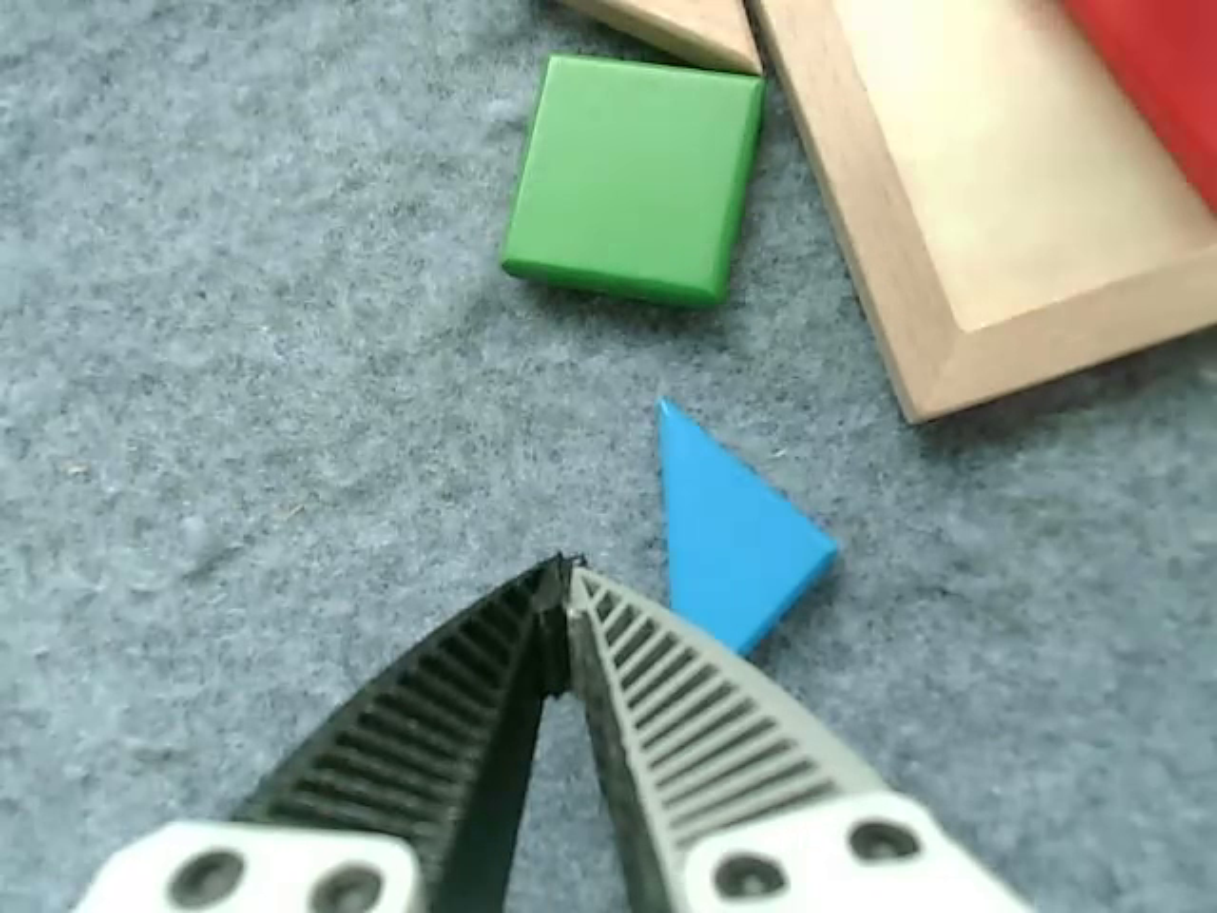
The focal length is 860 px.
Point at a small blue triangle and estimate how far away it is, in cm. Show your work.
Location: (733, 535)
Edges: (668, 573), (752, 472)
Size in the image = √((752 - 668)² + (573 - 472)²) = 131 px
True size ≈ 1.9 cm
Distance = focal length × true size / size in the image = 860 × 1.9 / 131 = 12.5 cm
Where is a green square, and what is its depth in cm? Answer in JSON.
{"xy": [637, 175], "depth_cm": 13.2}
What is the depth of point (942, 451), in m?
0.131
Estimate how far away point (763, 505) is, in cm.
12.6
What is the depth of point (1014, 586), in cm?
12.8
